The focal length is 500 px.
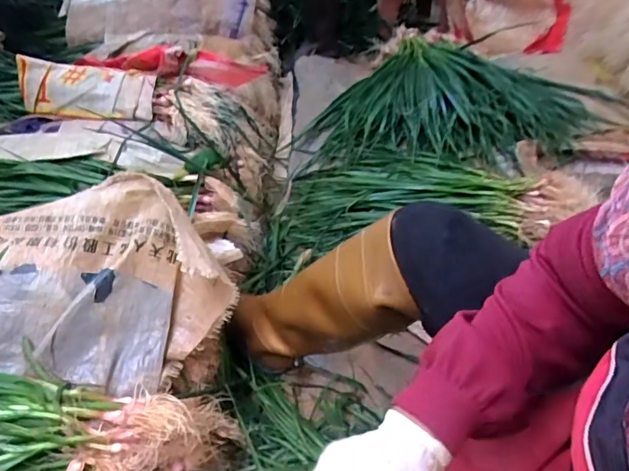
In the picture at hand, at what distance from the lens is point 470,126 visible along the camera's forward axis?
1272 mm

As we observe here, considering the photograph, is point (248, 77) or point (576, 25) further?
point (576, 25)

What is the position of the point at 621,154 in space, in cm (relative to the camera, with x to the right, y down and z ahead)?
(75.4, -20.2, 133.1)

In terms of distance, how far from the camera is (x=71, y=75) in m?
0.996

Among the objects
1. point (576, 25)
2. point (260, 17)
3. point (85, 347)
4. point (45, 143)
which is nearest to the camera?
point (85, 347)

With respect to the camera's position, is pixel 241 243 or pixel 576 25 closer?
pixel 241 243

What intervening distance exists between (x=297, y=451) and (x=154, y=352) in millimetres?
265

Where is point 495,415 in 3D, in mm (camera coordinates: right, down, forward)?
(135, 137, 395)

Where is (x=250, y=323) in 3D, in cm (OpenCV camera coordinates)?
(-10.9, 14.6, 81.6)

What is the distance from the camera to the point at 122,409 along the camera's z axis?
55.0cm

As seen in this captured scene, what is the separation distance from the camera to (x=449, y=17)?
7.497ft

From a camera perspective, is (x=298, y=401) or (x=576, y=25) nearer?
(x=298, y=401)

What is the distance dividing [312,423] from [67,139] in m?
0.704

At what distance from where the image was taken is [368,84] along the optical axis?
4.894ft

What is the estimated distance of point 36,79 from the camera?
0.988 metres

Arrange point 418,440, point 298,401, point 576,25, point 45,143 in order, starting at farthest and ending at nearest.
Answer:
point 576,25, point 45,143, point 298,401, point 418,440

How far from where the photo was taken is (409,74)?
142.2 cm

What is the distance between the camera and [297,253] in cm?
106.5

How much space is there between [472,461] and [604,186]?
1.051 metres

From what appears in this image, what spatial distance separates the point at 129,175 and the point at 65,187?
236 mm

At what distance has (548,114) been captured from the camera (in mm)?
1352

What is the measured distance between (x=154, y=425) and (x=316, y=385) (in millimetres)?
371

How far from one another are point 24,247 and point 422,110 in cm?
102.8
